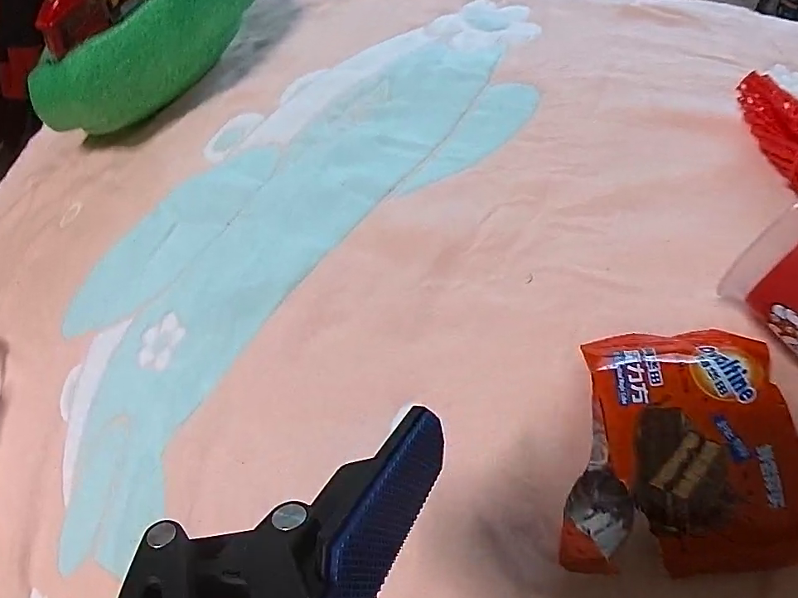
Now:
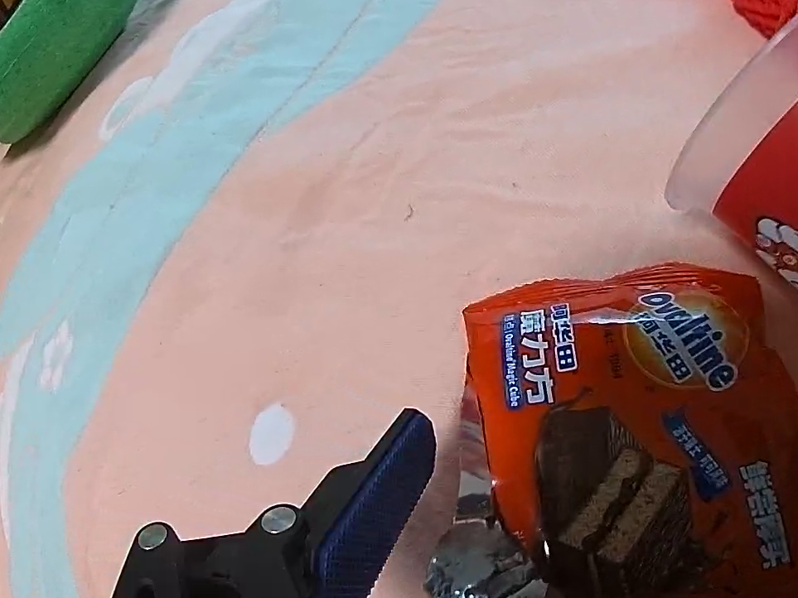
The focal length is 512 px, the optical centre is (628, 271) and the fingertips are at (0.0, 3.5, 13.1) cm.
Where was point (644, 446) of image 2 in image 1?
[701, 431]
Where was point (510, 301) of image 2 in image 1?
[613, 343]
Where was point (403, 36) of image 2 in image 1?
[508, 136]
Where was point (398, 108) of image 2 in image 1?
[513, 197]
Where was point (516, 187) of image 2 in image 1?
[606, 270]
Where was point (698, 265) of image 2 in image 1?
[728, 332]
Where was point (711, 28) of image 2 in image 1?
[742, 163]
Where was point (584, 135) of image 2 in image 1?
[653, 238]
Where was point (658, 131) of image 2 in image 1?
[703, 240]
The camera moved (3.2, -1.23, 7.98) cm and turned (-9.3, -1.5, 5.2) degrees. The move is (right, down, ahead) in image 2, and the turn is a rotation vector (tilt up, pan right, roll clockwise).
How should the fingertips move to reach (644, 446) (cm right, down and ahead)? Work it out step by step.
Match in image 1: (701, 431)
Lens distortion: small
With the camera's turn undone = (701, 431) rotated by (9.3, 1.5, -5.2) degrees = (722, 337)
Disparity in y = 337 − 446 = -109 px
Pixels from centre = 337 − 271 = 66 px
Depth = (focal length × move down − pixels from centre × move ahead) ÷ disparity = (512 × (-1.23) − 66 × 7.98) ÷ (-109) = (-629.76 − 526.68) ÷ (-109) = -1156.44 ÷ (-109) = 10.6 cm
Right of the camera ≈ 0.4 cm
Down from the camera ≈ 3.8 cm
Offset = (right, down, depth) − fingertips = (0.4, 3.8, 10.6) − (0.0, 3.5, 13.1) = (0.4, 0.3, -2.5) cm
Between the fingers? yes
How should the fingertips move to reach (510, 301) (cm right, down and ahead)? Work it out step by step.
Match in image 1: (613, 343)
Lens distortion: small
With the camera's turn undone = (613, 343) rotated by (9.3, 1.5, -5.2) degrees = (629, 260)
Disparity in x = 629 − 510 = 119 px
Pixels from centre = 629 − 628 = 1 px
Depth = (focal length × move right − pixels from centre × move ahead) ÷ disparity = (512 × 3.2 − 1 × 7.98) ÷ 119 = (1638.4 − 7.98) ÷ 119 = 1630.42 ÷ 119 = 13.7 cm
Right of the camera = (x − centre x) × depth ÷ focal length = (510 − 628) × 13.7 ÷ 512 = -3.2 cm
Down from the camera = (y − centre y) × depth ÷ focal length = (301 − 271) × 13.7 ÷ 512 = 0.8 cm
Offset = (right, down, depth) − fingertips = (-3.2, 0.8, 13.7) − (0.0, 3.5, 13.1) = (-3.2, -2.7, 0.6) cm
Between the fingers? no
